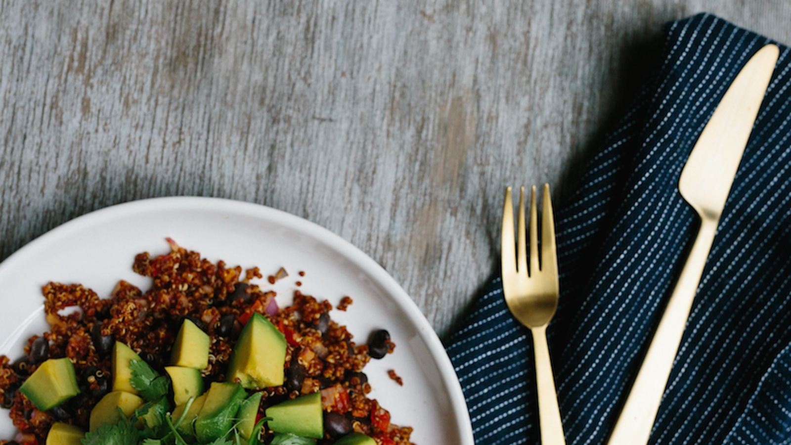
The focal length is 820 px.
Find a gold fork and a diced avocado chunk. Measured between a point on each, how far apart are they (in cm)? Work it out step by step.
Gold fork: at (534, 297), depth ≈ 37.2 cm
Diced avocado chunk: at (258, 355), depth ≈ 33.6 cm
Gap across the image ≈ 12.1 cm
Depth gap = 37.2 − 33.6 = 3.6 cm
Straight-line distance = √(gap across the image² + depth gap²) = √(12.1² + 3.6²) = 12.6 cm
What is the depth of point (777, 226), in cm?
37.4
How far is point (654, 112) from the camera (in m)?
0.374
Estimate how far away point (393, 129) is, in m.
0.387
